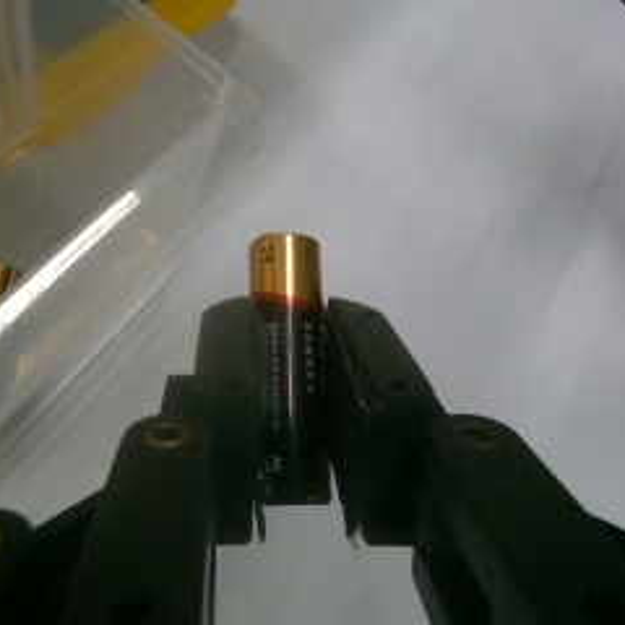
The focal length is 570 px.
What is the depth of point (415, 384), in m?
0.075
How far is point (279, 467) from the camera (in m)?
0.087
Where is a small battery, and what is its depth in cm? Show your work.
Location: (285, 279)
Edges: (284, 234), (297, 502)
Apparent size = √((297 - 284)² + (502 - 234)²) = 268 px
Real size ≈ 4.3 cm
Distance = focal length × real size / apparent size = 570 × 4.3 / 268 = 9.1 cm
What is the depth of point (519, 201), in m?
0.286
